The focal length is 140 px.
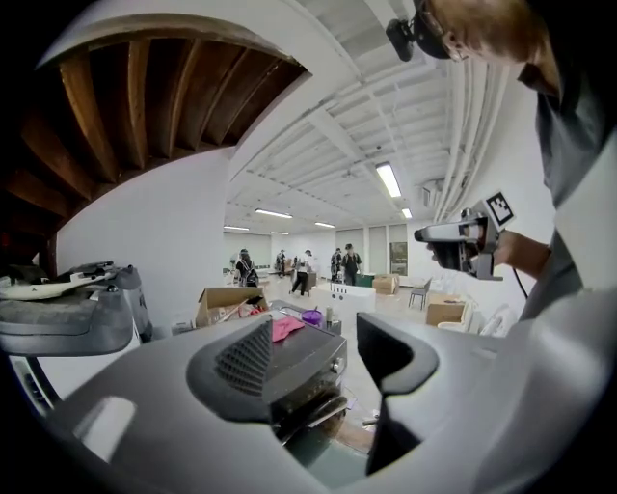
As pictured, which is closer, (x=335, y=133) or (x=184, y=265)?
(x=184, y=265)

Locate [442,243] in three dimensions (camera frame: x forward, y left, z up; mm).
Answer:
(224, -253, 3)

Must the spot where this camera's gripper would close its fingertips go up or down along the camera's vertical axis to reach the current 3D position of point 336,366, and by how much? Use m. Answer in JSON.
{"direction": "down", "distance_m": 0.392}

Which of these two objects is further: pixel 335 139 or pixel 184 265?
pixel 335 139

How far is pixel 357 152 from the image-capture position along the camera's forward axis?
164.7 cm

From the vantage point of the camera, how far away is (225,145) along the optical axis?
132.3 cm

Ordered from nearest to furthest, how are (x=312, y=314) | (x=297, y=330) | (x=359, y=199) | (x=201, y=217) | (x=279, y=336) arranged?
(x=279, y=336)
(x=297, y=330)
(x=312, y=314)
(x=201, y=217)
(x=359, y=199)

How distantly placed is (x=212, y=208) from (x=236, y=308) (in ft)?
3.448

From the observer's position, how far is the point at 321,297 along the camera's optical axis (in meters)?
3.419

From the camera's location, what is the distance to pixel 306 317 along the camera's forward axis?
1.030m

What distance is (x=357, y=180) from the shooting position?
8.532ft

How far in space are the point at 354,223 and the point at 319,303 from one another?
3.116 metres

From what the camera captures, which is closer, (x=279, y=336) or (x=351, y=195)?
(x=279, y=336)

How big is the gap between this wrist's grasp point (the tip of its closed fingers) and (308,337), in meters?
0.581

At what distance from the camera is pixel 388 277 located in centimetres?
448.2

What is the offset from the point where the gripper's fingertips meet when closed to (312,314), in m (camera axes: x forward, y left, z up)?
(0.978, -0.008, -0.495)

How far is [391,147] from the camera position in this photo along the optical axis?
1583 mm

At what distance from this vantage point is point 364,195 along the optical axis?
324.9cm

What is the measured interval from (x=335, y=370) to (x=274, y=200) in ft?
11.950

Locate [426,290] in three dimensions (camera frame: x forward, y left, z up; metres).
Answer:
(2.894, -2.811, -1.116)

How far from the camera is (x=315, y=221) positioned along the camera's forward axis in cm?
489.6

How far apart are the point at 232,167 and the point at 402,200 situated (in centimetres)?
383.9

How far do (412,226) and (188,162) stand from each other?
5.950 meters

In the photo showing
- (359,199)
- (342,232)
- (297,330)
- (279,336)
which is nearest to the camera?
(279,336)

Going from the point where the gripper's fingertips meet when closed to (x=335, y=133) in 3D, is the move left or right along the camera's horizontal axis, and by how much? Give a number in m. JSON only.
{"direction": "right", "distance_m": 0.254}

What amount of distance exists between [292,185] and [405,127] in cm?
221.1

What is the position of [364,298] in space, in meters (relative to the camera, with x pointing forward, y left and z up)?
(2.741, -1.094, -1.086)
